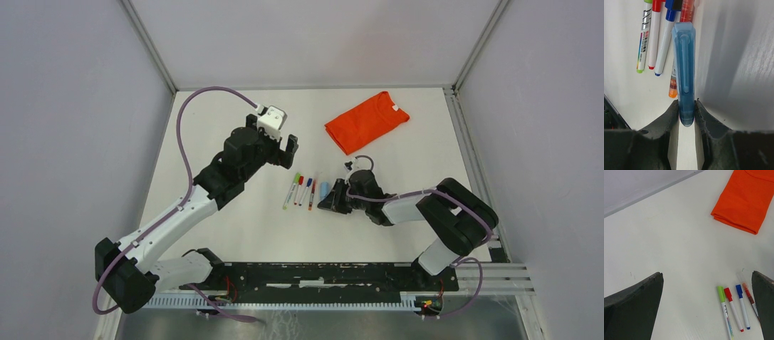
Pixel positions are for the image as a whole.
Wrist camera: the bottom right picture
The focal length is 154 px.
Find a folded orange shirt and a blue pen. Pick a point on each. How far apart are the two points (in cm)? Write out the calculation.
Folded orange shirt: at (747, 198), depth ≈ 48.0 cm
Blue pen: at (742, 308), depth ≈ 36.4 cm
Offset in the image plane ≈ 30.9 cm
Depth offset = 48.0 - 36.4 = 11.6 cm
Total distance = √(offset in the image plane² + depth offset²) = √(30.9² + 11.6²) = 33.0 cm
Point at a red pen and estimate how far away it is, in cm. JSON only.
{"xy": [733, 308], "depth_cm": 36.6}
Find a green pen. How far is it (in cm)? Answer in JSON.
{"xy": [723, 308], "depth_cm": 36.7}
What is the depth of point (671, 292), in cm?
39.6
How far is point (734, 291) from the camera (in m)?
0.387
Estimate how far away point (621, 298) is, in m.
0.085
